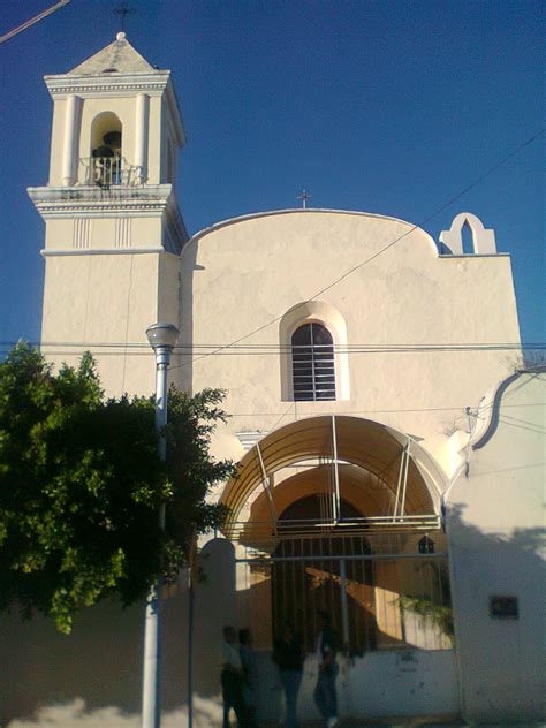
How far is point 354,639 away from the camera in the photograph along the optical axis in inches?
406

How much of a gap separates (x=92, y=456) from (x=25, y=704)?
402 cm

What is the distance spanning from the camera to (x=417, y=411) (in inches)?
583

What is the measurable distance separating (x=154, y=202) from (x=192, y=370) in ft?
12.4

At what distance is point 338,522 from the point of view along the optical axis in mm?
11352

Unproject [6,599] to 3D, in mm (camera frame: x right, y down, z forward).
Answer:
(-3037, 2683, 8562)

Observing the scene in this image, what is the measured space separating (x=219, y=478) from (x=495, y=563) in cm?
421

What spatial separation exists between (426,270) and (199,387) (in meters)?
5.37

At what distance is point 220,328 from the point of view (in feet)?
50.4

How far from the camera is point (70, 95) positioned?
17.3 metres

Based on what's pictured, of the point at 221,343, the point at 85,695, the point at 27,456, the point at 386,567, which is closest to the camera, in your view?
the point at 27,456

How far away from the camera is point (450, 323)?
15438 millimetres

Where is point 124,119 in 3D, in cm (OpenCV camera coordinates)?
(-338, -560, 1719)

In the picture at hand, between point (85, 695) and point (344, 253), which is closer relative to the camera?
point (85, 695)

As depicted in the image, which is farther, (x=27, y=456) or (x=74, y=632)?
(x=74, y=632)

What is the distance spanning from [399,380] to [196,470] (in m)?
6.69

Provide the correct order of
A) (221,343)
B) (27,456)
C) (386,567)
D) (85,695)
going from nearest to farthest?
(27,456)
(85,695)
(386,567)
(221,343)

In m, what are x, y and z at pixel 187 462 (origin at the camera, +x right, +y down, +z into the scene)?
(-1.07, 1.23, 9.38)

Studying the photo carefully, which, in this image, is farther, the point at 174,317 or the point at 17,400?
the point at 174,317

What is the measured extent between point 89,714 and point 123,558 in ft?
10.9

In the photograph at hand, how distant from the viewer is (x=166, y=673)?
9812mm

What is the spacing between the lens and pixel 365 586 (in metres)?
11.2

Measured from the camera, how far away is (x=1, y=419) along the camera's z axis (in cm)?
816
